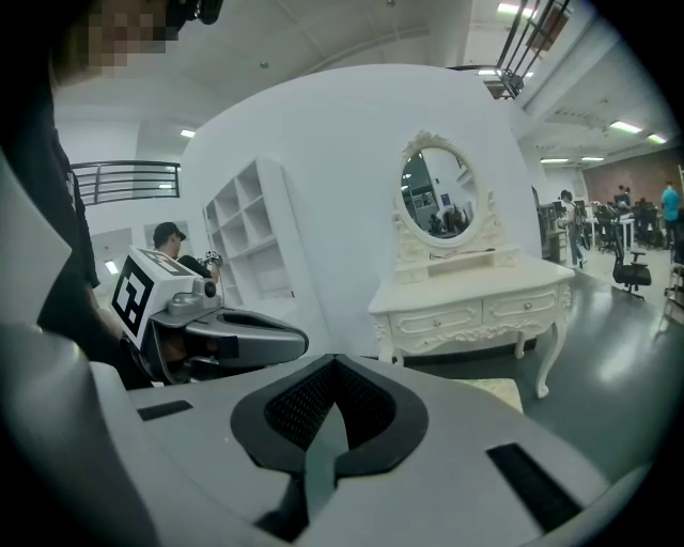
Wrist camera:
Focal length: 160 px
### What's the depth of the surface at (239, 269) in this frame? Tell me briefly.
Estimated at 134.5cm.

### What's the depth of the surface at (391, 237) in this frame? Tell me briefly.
Estimated at 95.2cm.

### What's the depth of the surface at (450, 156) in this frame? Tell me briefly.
Estimated at 69.3cm.

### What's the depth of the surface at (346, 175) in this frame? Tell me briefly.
Estimated at 94.6cm.

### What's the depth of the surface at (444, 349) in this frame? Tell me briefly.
Estimated at 102.1cm.

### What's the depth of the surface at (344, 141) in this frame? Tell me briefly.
Estimated at 88.3cm.

